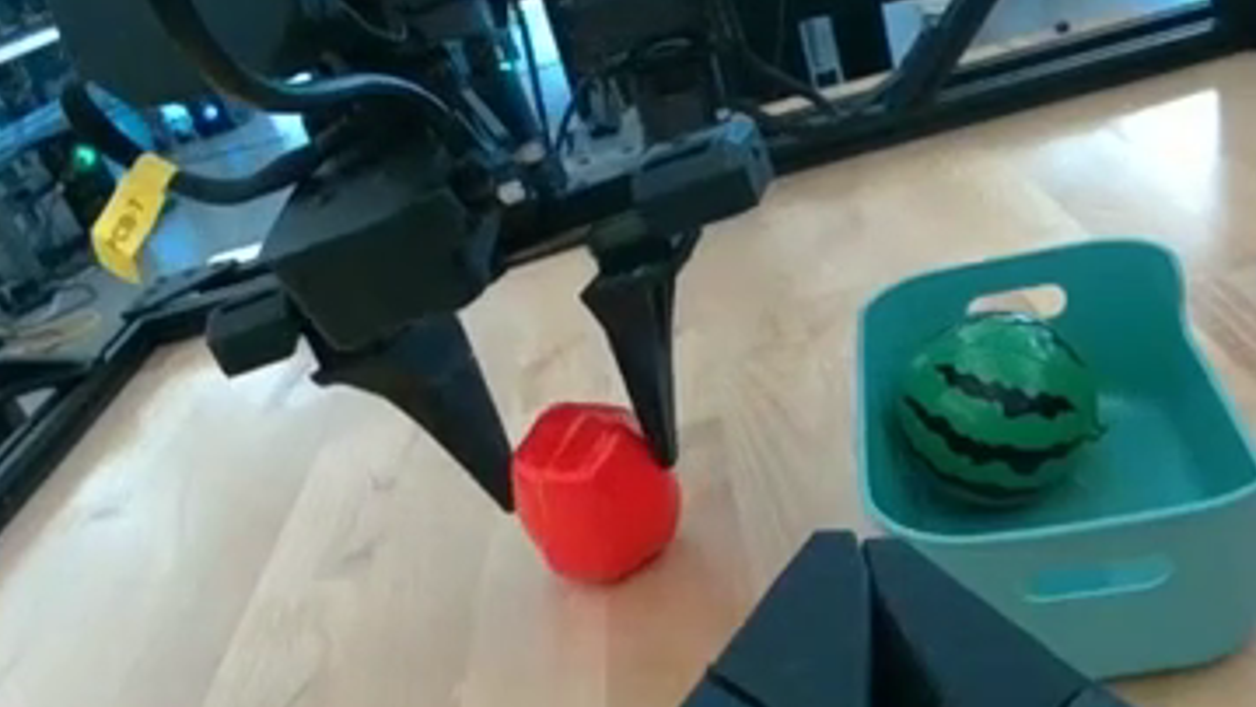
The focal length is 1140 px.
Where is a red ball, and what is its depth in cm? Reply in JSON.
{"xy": [600, 495], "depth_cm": 36.1}
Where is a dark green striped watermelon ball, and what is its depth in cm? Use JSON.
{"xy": [995, 411], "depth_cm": 33.8}
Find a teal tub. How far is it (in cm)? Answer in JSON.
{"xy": [1121, 565], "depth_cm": 27.7}
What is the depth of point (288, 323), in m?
0.344
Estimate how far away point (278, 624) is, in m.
0.409
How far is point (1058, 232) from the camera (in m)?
0.540
